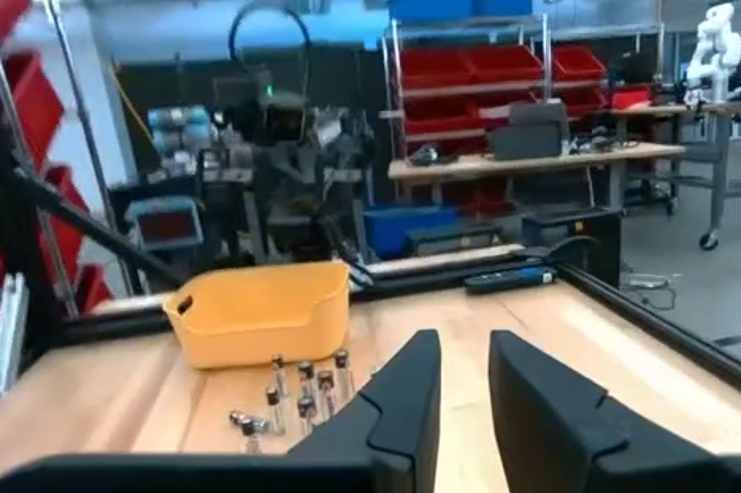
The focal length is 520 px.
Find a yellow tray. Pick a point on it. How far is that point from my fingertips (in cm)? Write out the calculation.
Where the fingertips would meet: at (468, 347), depth: about 10.9 cm
Yellow tray: at (253, 313), depth: about 63.6 cm
Ahead = object depth - fingertip depth = 63.6 - 10.9 = 52.7 cm
Right of the fingertips: about -21.6 cm
Down from the fingertips: about 4.8 cm
Total distance = sqrt(ahead^2 + right^2 + down^2) = sqrt(52.7^2 + (-21.6)^2 + 4.8^2) = 57.2 cm
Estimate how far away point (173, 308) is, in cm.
59.5
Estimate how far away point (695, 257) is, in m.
3.274
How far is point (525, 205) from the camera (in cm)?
337.4
